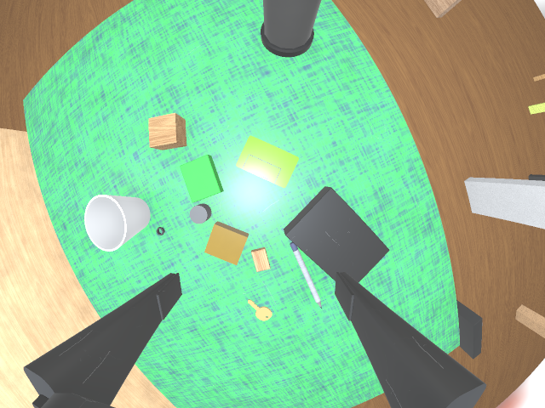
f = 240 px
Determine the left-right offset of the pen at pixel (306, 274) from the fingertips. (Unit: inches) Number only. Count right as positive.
2.6
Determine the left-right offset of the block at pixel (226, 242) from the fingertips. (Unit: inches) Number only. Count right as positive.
-2.3
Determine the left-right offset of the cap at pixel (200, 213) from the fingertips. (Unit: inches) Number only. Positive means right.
-3.8
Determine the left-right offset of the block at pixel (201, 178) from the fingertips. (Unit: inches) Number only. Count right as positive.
-3.7
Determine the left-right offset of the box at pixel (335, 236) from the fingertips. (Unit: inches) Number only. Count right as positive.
4.1
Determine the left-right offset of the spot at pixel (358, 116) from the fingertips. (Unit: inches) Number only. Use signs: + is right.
6.1
